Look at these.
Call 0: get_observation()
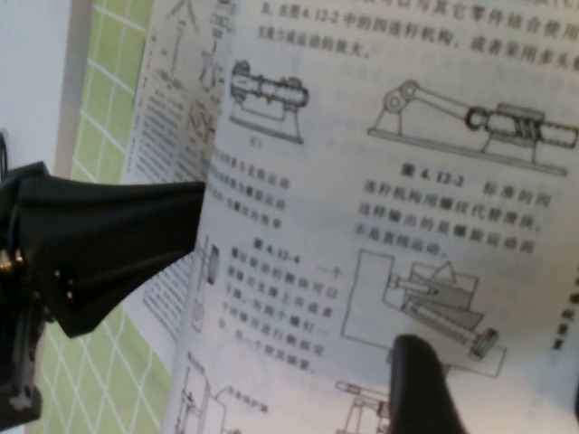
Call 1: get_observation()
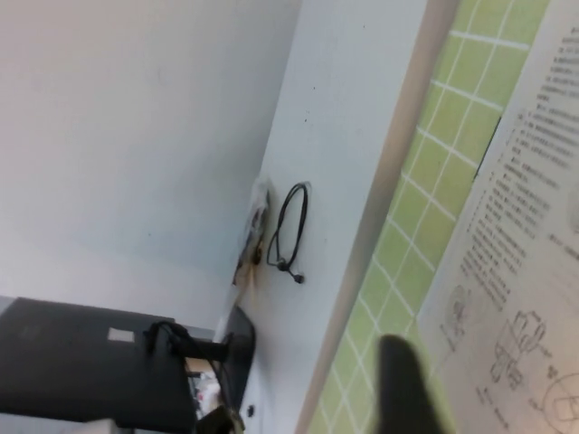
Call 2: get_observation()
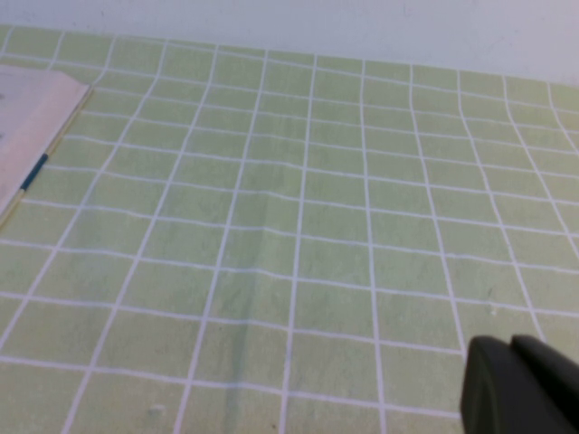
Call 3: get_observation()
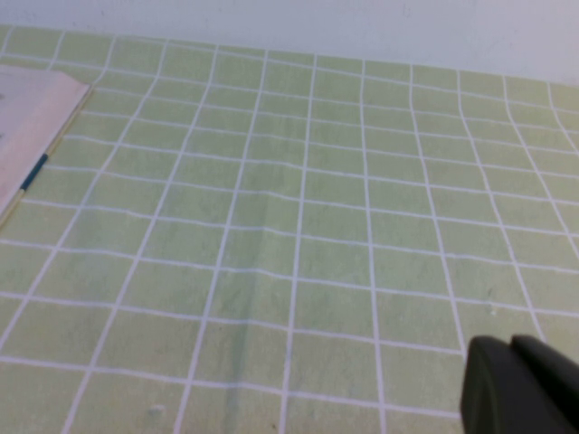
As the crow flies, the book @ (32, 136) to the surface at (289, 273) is 0.223 meters.
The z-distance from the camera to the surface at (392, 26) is 0.543 meters.
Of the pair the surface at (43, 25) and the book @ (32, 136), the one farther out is the surface at (43, 25).
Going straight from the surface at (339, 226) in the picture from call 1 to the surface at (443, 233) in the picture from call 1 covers 0.184 meters.
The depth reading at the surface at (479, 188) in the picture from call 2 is 0.435 meters.
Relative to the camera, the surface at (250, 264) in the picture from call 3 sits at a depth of 0.344 meters.
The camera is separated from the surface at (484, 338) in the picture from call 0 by 0.134 meters.
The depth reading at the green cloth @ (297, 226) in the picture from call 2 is 0.376 meters.
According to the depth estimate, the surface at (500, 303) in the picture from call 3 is 0.344 meters from the camera.
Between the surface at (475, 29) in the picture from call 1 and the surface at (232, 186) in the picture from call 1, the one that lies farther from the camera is the surface at (232, 186) in the picture from call 1.
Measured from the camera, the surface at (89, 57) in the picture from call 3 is 0.518 meters away.
